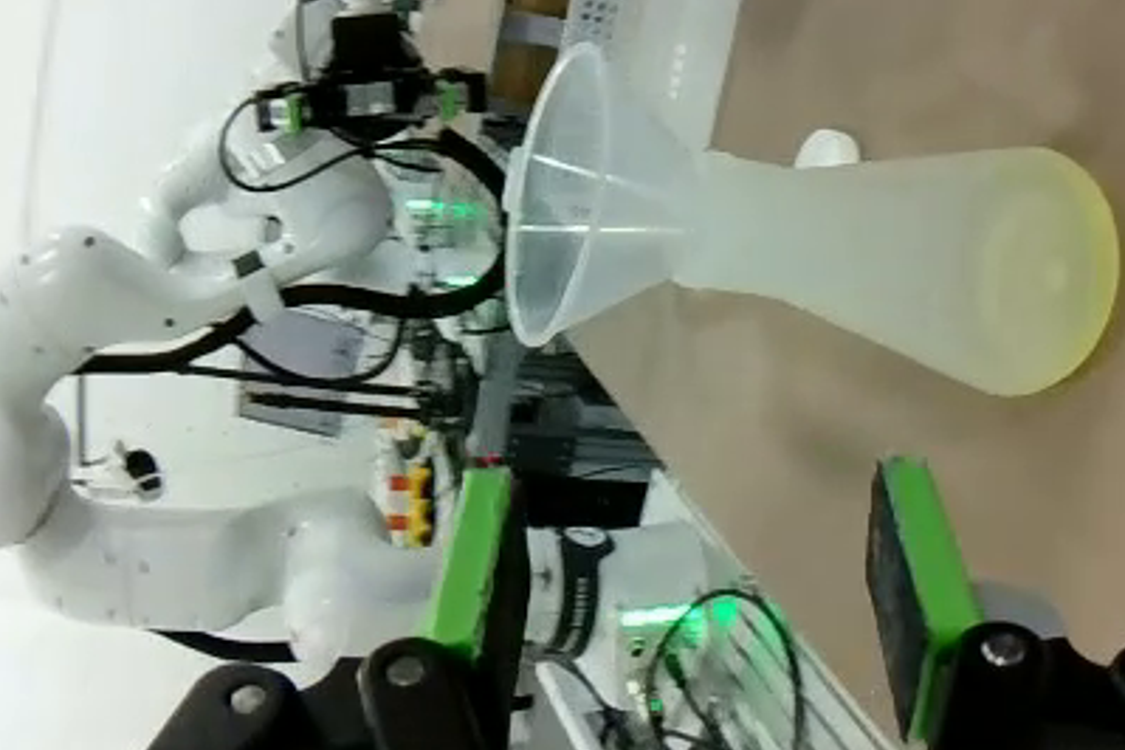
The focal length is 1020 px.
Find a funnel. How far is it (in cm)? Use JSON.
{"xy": [974, 263], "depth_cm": 35.0}
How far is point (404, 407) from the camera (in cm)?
240.9
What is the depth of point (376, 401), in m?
2.656
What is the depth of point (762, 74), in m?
0.689
